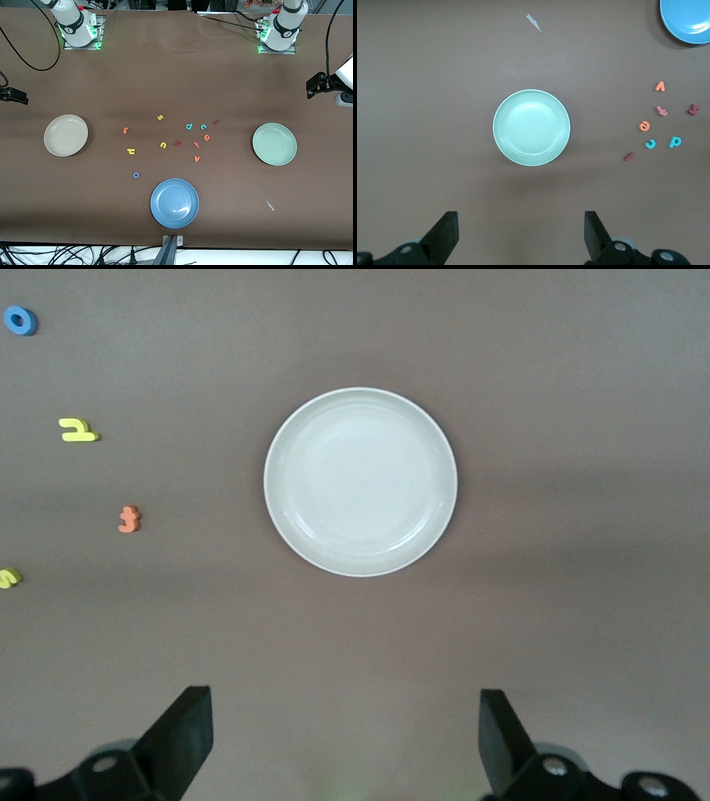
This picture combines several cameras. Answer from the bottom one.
1. What's the straight-line gap from fingertip to the beige plate @ (360,481)?
Options: 20.6 inches | 13.5 inches
13.5 inches
